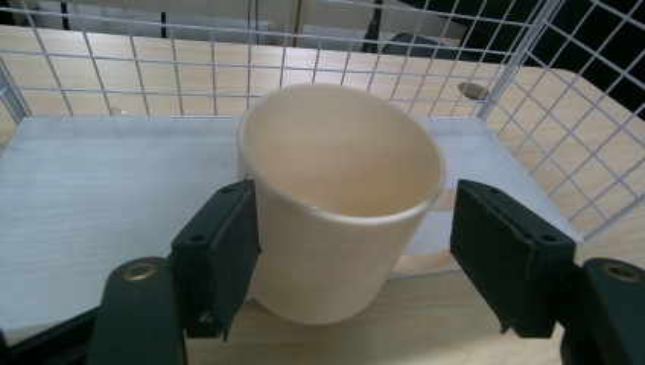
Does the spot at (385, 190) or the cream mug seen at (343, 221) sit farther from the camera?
spot at (385, 190)

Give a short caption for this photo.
Gripper closing in on a cream mug

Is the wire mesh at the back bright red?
No, the wire mesh is white or light grey.

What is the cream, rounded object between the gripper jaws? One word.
Mug

